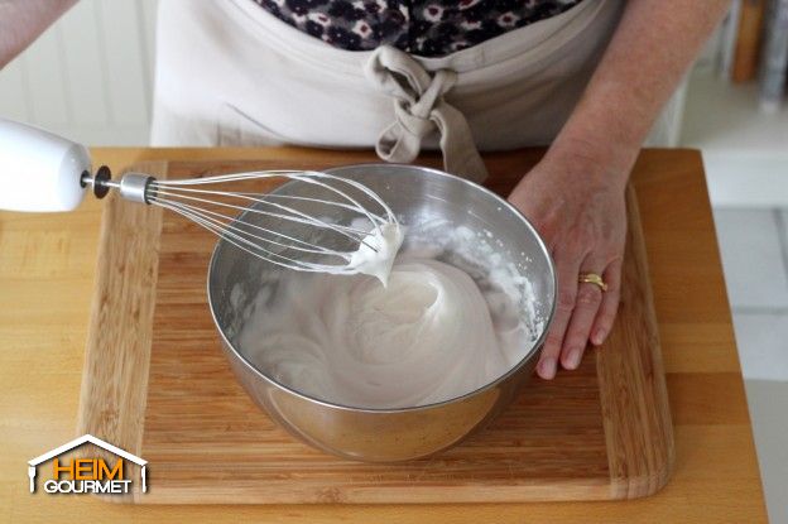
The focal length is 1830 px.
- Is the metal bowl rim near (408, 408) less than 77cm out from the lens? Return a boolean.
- false
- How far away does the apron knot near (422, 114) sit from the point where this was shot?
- It's 137cm away.
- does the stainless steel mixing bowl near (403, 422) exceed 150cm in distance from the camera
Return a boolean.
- false
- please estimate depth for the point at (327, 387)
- That's 123cm.
